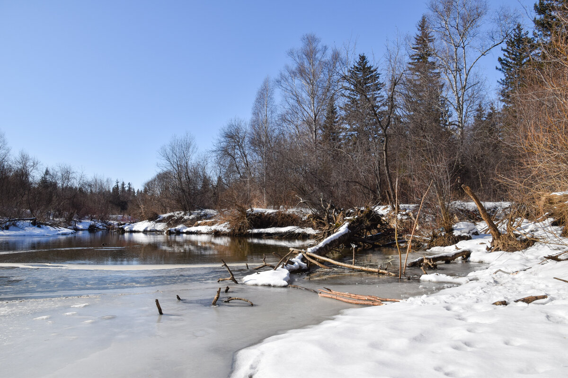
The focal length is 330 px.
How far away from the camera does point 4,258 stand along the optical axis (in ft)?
35.7

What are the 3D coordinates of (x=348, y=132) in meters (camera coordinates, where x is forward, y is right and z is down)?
(16.12, 3.12, -2.75)

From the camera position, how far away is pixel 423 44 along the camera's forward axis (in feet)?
67.8

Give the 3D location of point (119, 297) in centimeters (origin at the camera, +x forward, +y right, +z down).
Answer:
(516, -257, 169)

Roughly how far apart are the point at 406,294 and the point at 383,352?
110 inches

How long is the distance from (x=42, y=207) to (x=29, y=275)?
33714 millimetres

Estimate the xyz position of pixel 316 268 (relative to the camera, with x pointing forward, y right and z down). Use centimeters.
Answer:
(820, 81, 197)

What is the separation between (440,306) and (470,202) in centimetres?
1040

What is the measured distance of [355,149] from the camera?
15625mm

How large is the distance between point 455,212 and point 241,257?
770cm

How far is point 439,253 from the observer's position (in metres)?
9.49

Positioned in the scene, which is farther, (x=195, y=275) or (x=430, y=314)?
(x=195, y=275)

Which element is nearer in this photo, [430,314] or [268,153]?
[430,314]

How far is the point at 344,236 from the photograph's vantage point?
10.0 metres

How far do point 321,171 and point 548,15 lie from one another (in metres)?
12.2

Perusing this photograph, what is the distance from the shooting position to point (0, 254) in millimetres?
12102

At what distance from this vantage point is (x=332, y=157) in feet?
59.3

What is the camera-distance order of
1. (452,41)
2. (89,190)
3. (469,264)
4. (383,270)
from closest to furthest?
1. (383,270)
2. (469,264)
3. (452,41)
4. (89,190)

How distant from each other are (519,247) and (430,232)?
3.64 metres

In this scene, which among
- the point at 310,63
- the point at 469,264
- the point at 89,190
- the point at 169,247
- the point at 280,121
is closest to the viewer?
the point at 469,264

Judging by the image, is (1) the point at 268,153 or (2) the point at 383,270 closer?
(2) the point at 383,270

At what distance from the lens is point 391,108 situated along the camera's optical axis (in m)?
14.0

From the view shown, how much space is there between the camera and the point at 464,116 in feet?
67.4
